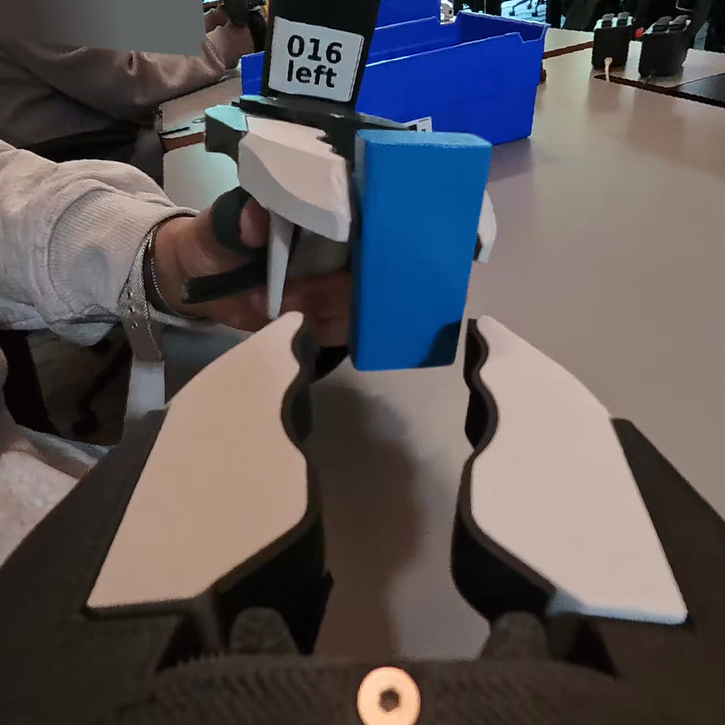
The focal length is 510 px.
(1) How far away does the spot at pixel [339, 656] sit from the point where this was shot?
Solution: About 0.179 meters.
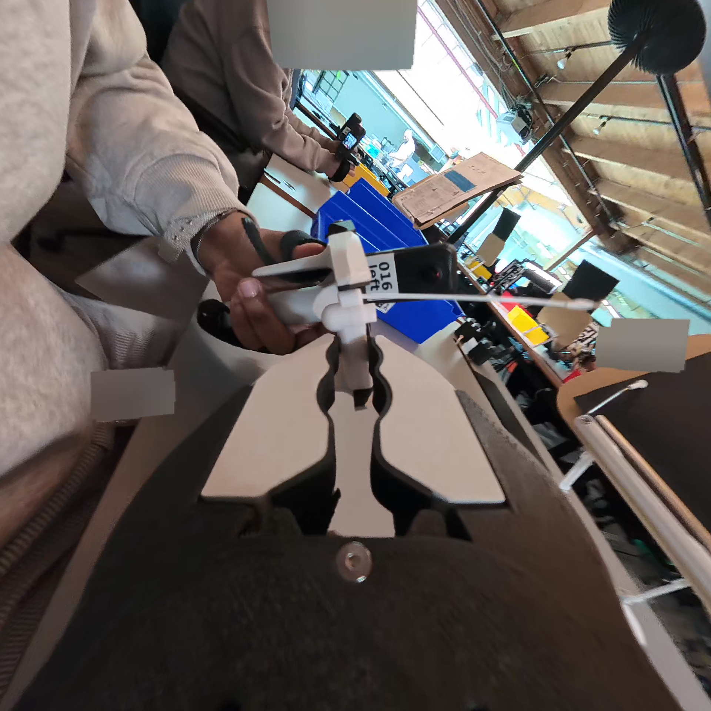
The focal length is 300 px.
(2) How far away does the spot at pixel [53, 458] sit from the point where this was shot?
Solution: About 0.166 meters.
